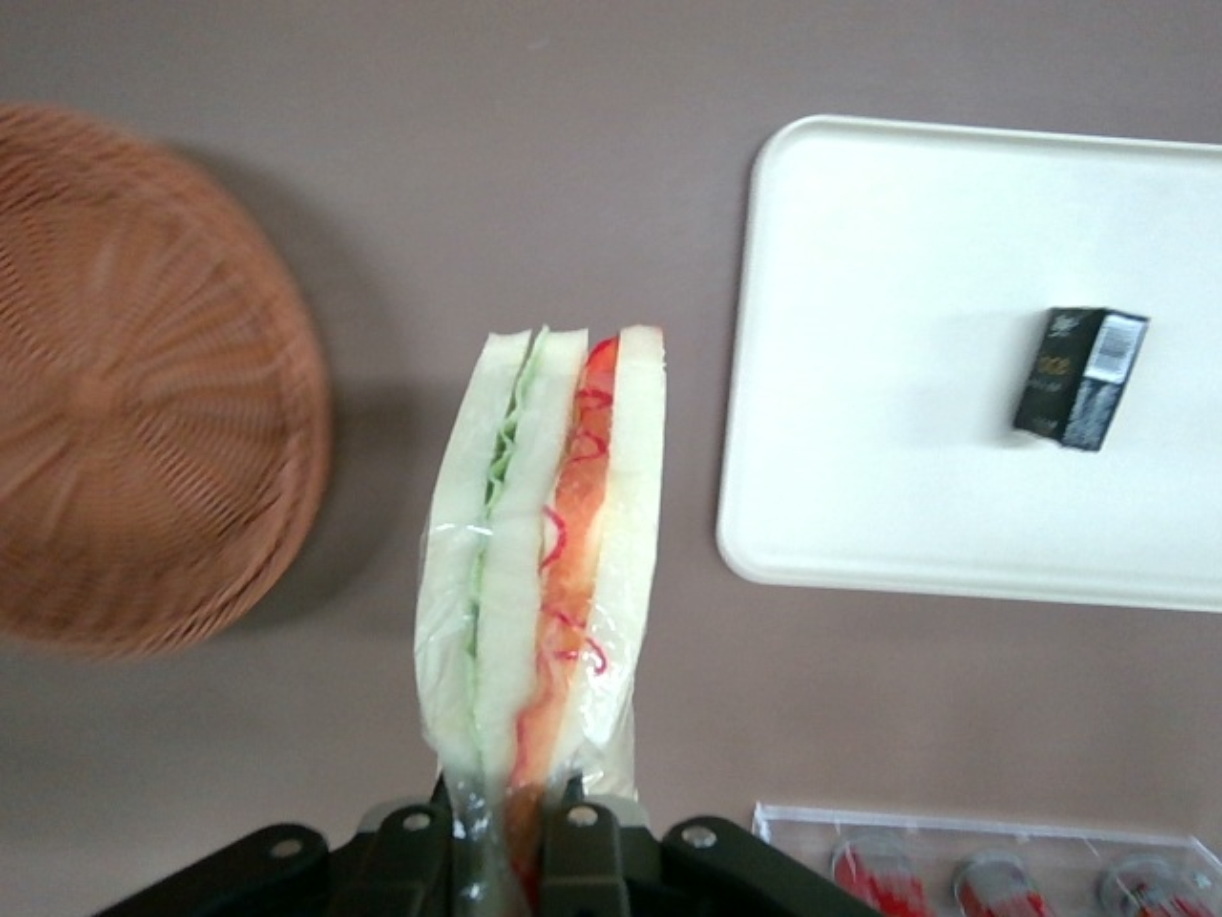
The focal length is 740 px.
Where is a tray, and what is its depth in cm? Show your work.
Pixel: (913, 249)
Edge pixels: (967, 596), (996, 130)
Size in the image = sqrt((996 - 967)^2 + (596 - 130)^2) = 467 px
Actual size: about 27.1 cm
Distance = focal length * actual size / size in the image = 740 * 27.1 / 467 = 42.9 cm
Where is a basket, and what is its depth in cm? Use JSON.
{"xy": [167, 405], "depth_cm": 43.1}
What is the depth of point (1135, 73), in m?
0.395
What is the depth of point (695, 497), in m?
0.454
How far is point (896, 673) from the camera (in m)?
0.479
